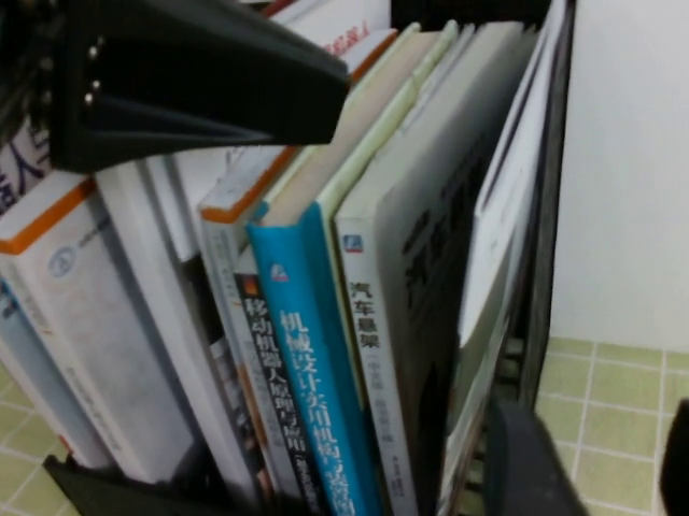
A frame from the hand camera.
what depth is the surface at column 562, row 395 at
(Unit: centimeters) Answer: It's about 47 cm away.
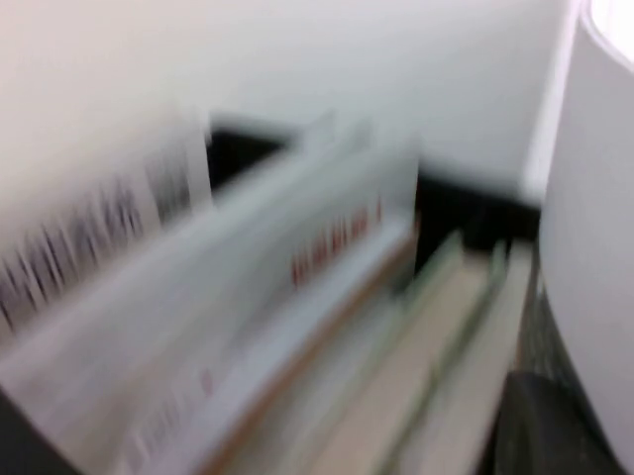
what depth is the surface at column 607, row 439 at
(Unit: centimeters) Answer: It's about 9 cm away.
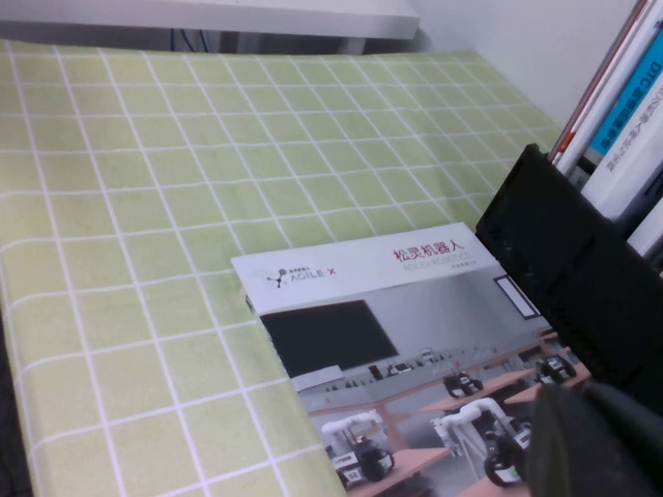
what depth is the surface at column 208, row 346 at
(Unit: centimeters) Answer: It's about 40 cm away.
